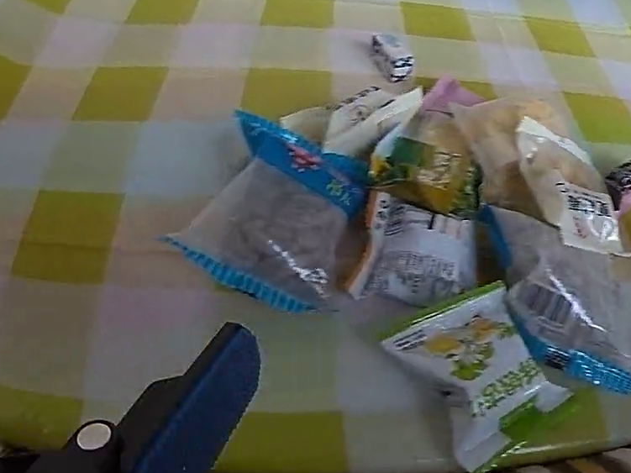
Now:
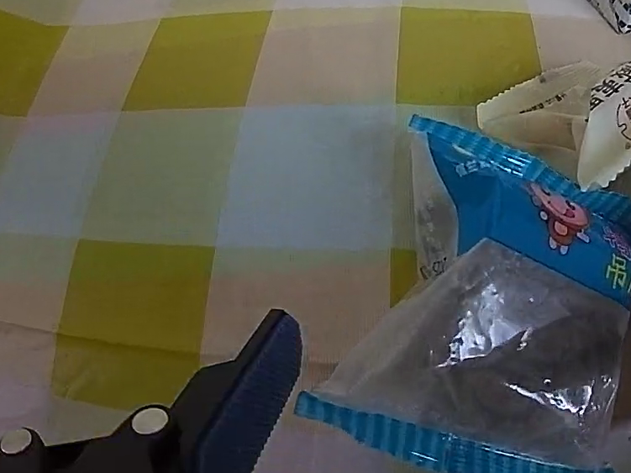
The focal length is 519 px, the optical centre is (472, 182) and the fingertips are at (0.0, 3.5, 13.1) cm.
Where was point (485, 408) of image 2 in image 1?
[255, 249]
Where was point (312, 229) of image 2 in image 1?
[181, 185]
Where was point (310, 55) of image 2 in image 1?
[189, 94]
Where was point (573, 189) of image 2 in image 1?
[316, 148]
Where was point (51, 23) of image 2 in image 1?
[21, 62]
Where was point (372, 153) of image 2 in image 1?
[220, 147]
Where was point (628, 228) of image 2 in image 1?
[349, 172]
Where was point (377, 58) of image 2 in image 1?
[230, 96]
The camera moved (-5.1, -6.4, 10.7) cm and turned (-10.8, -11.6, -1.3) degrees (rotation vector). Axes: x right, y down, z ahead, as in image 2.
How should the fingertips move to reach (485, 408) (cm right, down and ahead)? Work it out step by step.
Same point in image 1: (255, 249)
Lens distortion: large, but it mostly cancels out here
With the camera's turn undone = (255, 249) rotated by (10.8, 11.6, 1.3) degrees = (371, 146)
Disparity in y = 146 - 408 = -262 px
Pixels from centre = 146 - 182 = -36 px
Depth = (focal length × move down - pixels from centre × move ahead) / disparity = (519 × (-6.4) - (-36) × 10.7) / (-262) = (-3321.6 - (-385.2)) / (-262) = -2936.4 / (-262) = 11.2 cm
Right of the camera ≈ 0.3 cm
Down from the camera ≈ 5.2 cm
Offset = (right, down, depth) - fingertips = (0.3, 5.2, 11.2) - (0.0, 3.5, 13.1) = (0.3, 1.7, -1.9) cm
Between the fingers? maybe
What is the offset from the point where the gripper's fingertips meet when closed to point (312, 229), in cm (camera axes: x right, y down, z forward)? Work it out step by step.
Same point in image 1: (181, 185)
Lens distortion: large, but it mostly cancels out here
With the camera's turn undone = (181, 185) rotated by (10.8, 11.6, 1.3) degrees = (304, 85)
Disparity in y = 85 - 229 = -144 px
Pixels from centre = 85 - 182 = -97 px
Depth = (focal length × move down - pixels from centre × move ahead) / disparity = (519 × (-6.4) - (-97) × 10.7) / (-144) = (-3321.6 - (-1037.9)) / (-144) = -2283.7 / (-144) = 15.9 cm
Right of the camera ≈ -5.1 cm
Down from the camera ≈ 1.5 cm
Offset = (right, down, depth) - fingertips = (-5.1, 1.5, 15.9) - (0.0, 3.5, 13.1) = (-5.1, -2.0, 2.8) cm
Between the fingers? no
